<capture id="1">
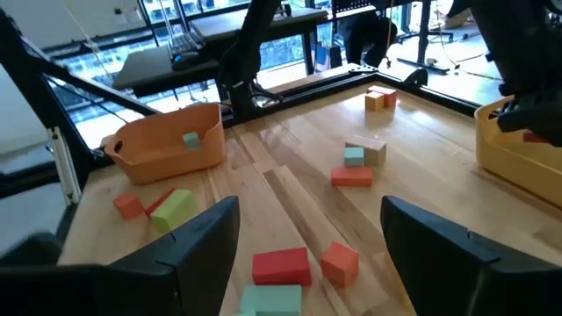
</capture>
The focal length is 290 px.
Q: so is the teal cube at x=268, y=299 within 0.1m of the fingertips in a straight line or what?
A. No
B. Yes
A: A.
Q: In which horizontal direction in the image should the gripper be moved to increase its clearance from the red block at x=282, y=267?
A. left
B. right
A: B.
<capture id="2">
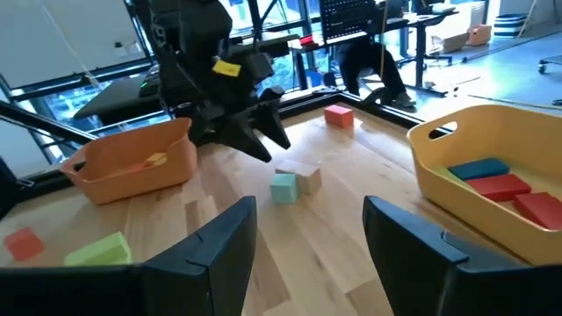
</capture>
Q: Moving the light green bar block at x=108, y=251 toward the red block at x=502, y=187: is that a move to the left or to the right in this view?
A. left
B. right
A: B.
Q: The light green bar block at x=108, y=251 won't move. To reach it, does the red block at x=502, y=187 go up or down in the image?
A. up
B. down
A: B.
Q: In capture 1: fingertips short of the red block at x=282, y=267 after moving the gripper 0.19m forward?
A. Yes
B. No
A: B.
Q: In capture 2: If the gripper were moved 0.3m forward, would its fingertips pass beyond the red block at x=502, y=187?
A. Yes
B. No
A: A.
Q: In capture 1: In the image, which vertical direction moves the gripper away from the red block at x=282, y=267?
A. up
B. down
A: A.
